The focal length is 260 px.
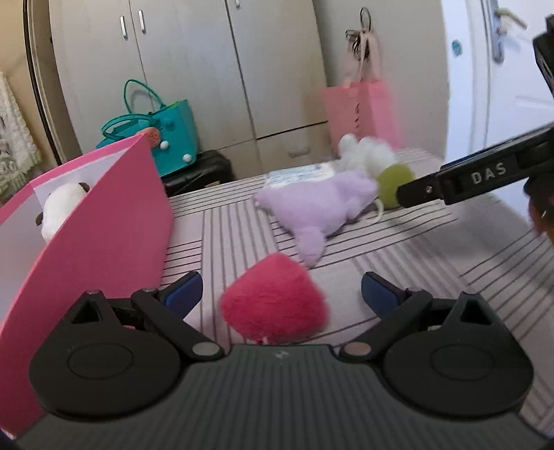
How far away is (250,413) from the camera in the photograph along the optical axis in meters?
0.038

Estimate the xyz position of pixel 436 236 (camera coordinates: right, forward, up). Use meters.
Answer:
(0.144, 0.205, -0.021)

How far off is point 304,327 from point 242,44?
98.1 centimetres

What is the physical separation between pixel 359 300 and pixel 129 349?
0.153 m

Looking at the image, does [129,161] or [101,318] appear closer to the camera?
[101,318]

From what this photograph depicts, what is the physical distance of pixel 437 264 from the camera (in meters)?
0.179

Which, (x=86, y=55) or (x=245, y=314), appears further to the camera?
(x=86, y=55)

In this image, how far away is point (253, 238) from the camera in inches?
9.74

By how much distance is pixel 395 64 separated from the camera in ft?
1.814

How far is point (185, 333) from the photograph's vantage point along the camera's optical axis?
0.066m

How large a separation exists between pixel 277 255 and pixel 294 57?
3.204 ft

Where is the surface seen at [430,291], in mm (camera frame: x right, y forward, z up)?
(111, 160, -57)

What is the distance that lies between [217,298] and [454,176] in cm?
19.0

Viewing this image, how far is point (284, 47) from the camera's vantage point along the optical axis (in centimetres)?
86.3

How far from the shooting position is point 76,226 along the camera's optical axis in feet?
0.345

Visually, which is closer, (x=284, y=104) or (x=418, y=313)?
(x=418, y=313)

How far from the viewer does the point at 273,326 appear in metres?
0.138

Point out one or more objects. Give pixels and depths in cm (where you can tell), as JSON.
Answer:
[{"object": "white plush", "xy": [60, 207], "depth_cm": 20.1}, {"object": "lilac plush", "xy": [320, 207], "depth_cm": 21.6}, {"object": "pink box", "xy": [93, 221], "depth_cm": 12.3}, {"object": "green ball-like toy", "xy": [393, 183]}, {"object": "hot-pink fluffy toy", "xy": [275, 299], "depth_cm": 14.0}, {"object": "white fluffy toy", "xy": [366, 152], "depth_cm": 27.9}]
